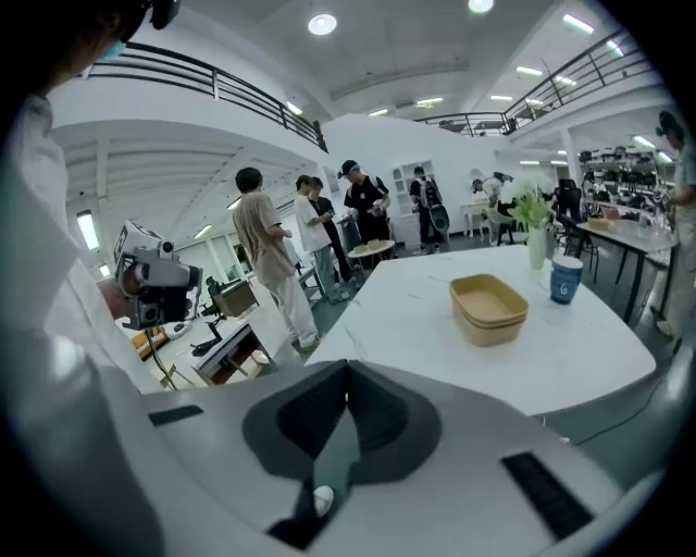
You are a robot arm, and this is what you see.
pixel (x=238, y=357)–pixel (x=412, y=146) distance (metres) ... 4.7
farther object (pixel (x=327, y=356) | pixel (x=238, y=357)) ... pixel (x=238, y=357)
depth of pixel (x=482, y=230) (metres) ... 2.9
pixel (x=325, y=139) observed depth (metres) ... 3.5
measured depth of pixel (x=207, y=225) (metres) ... 3.7
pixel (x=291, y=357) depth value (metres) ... 1.4
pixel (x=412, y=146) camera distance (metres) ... 2.9
